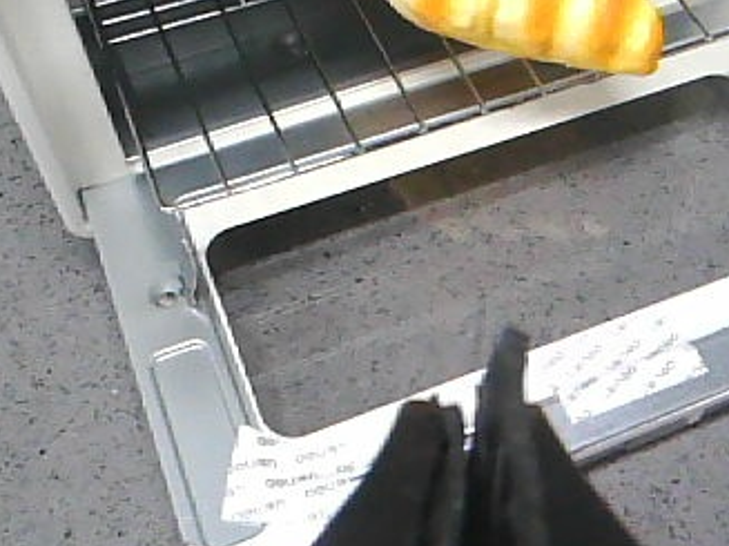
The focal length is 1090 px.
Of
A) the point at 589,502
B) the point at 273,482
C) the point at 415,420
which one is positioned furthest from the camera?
the point at 273,482

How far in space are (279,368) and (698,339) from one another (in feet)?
0.493

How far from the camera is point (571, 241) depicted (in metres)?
0.428

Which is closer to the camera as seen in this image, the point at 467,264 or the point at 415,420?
the point at 415,420

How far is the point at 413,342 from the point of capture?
0.407 meters

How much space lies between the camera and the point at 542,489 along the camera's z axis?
97 millimetres

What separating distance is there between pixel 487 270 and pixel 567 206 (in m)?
0.046

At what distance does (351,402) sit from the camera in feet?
1.295

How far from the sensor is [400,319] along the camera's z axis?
0.413 m

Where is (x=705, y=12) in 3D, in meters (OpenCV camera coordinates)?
(0.142, -0.109, 0.443)

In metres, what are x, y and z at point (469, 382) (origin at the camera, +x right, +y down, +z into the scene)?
(0.038, 0.039, 0.392)

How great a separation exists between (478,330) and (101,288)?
0.145m

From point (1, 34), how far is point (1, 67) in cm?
1.3

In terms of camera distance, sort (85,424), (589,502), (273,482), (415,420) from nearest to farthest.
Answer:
(589,502), (415,420), (273,482), (85,424)

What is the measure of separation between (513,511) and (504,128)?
33.4 centimetres

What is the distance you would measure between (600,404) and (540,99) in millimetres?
135

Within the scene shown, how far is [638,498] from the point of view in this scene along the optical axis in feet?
1.195

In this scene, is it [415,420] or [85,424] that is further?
[85,424]

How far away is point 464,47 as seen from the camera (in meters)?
0.441

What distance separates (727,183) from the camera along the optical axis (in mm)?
439

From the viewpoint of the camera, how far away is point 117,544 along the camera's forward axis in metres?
0.371

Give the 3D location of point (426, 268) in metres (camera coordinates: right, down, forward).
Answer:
(0.024, -0.002, 0.426)

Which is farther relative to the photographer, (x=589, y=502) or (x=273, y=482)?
(x=273, y=482)
